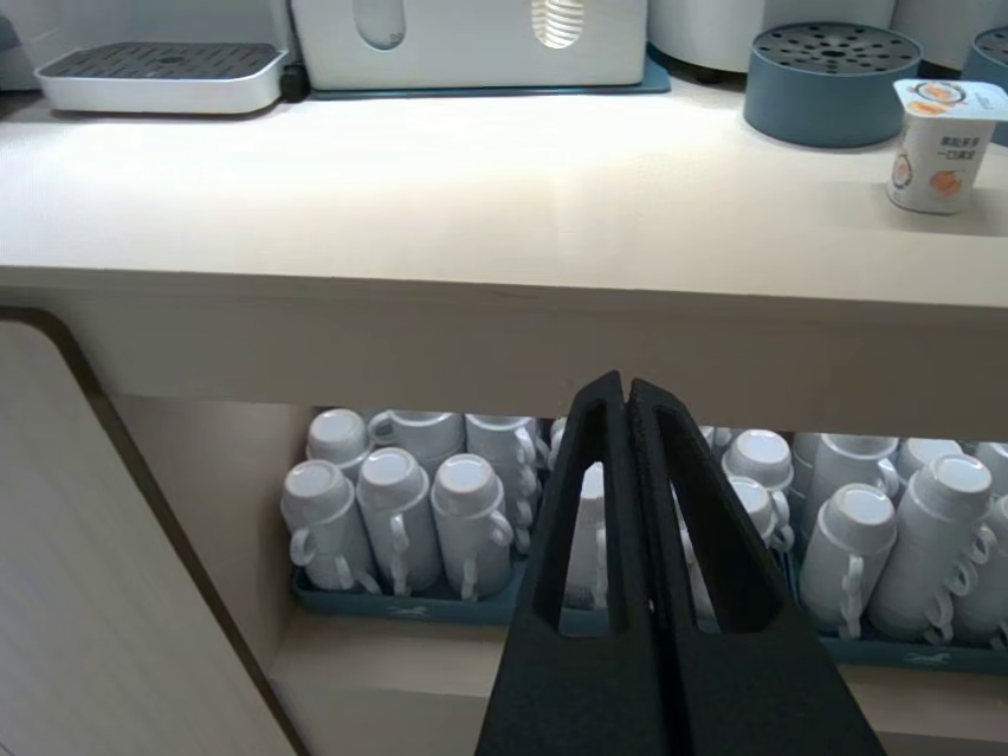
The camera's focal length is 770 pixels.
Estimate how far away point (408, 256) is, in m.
0.440
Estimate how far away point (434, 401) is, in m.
0.487
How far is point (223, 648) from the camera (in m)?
0.717
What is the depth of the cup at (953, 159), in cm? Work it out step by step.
Actual span ≈ 7.8 cm
Edges: (950, 213), (959, 81)
Span in the image = √((959 − 950)² + (213 − 81)²) = 132 px
Distance from the camera = focal length × actual span ÷ span in the image = 770 × 7.8 ÷ 132 = 45.5 cm
